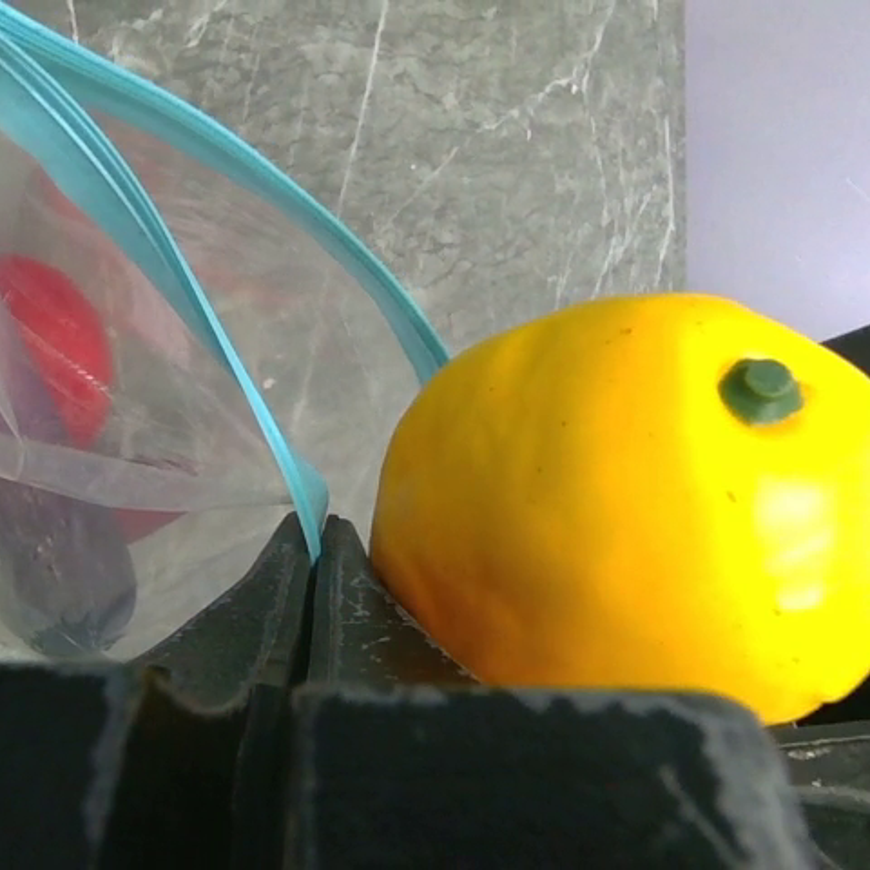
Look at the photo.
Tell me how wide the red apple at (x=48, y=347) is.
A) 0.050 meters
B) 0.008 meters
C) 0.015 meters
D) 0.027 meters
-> D
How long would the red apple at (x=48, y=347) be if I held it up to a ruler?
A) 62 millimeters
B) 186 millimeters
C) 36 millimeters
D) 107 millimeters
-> A
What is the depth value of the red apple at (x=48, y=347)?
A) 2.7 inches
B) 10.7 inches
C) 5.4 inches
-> B
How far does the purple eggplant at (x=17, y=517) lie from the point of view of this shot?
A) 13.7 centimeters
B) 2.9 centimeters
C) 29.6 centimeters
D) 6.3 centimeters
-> C
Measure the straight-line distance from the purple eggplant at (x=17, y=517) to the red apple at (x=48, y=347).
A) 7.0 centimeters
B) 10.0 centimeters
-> A
